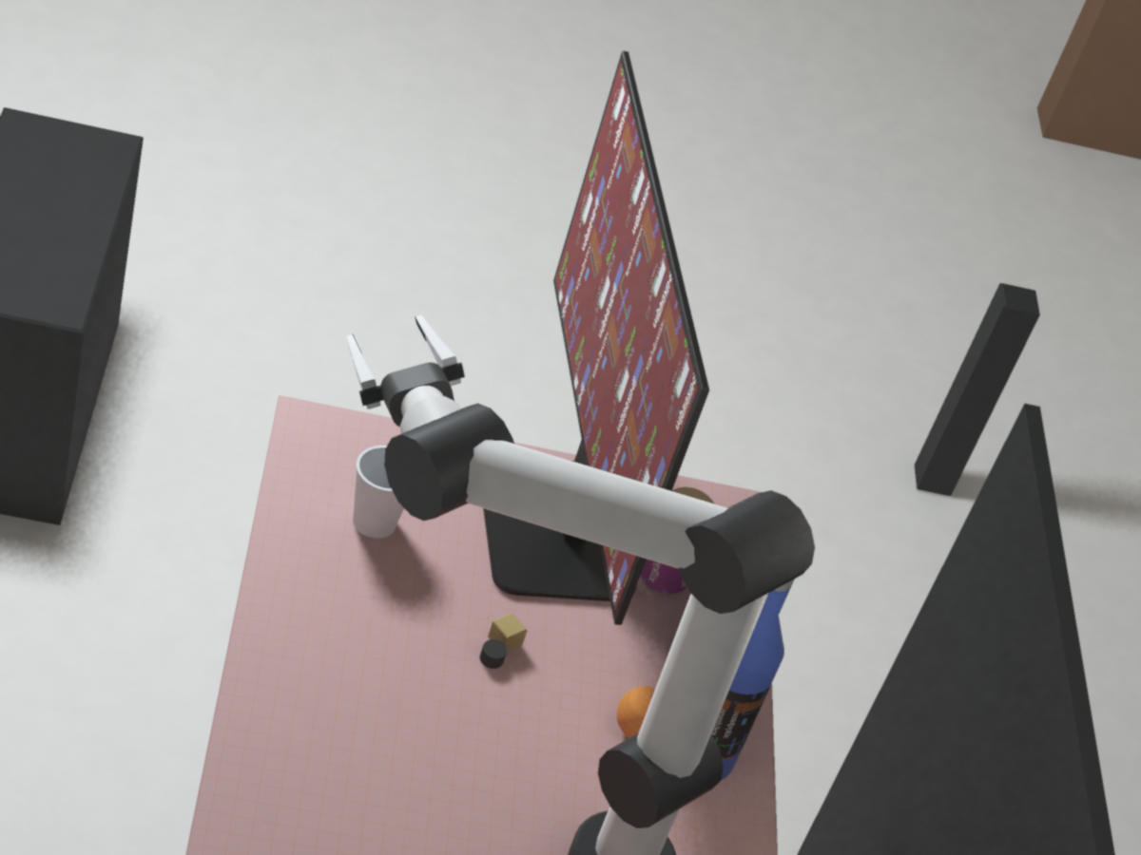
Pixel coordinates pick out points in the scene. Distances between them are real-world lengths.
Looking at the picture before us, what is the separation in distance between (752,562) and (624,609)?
41.5 centimetres

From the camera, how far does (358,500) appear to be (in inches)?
101.42

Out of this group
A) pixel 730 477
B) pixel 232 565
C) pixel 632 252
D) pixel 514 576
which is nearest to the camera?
pixel 632 252

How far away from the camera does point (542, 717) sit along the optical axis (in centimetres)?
247.4

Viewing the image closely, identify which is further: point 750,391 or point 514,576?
point 750,391

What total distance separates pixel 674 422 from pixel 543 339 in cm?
209.8

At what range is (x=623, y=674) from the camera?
2547mm

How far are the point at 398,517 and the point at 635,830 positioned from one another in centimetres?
52.3

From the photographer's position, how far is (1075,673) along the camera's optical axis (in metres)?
2.41

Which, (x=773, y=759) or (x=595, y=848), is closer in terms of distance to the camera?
(x=595, y=848)

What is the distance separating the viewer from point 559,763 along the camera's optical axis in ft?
7.98

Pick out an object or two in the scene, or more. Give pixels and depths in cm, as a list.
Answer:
- cube (508, 632): 251.3 cm
- cup (374, 496): 255.3 cm

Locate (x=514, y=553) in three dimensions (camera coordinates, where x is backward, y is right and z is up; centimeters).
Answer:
(-262.9, -6.4, -14.5)

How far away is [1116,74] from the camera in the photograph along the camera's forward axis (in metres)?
5.13

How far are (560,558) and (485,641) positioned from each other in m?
0.18

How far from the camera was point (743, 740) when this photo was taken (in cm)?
243.1

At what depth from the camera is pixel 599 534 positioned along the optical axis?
6.698 ft

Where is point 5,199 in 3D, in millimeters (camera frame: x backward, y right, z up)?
(-3595, -889, 358)
